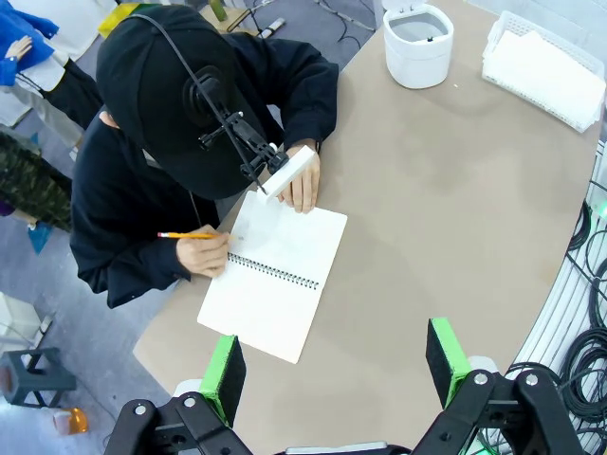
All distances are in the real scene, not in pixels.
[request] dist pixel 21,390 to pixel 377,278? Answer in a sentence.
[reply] Pixel 21,390 and pixel 377,278 sit about 169.1 centimeters from each other.
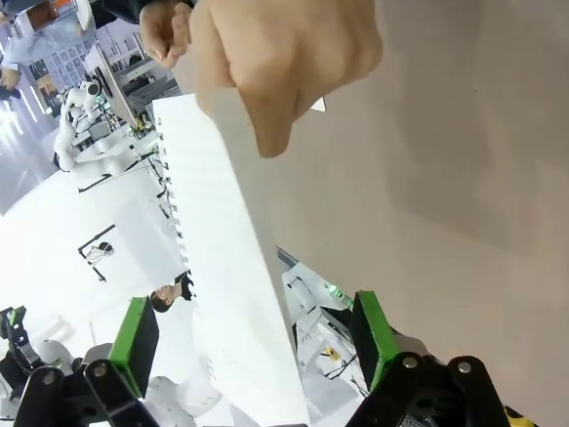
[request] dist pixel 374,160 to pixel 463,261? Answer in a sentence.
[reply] Pixel 374,160 and pixel 463,261 sit about 13.1 centimeters from each other.
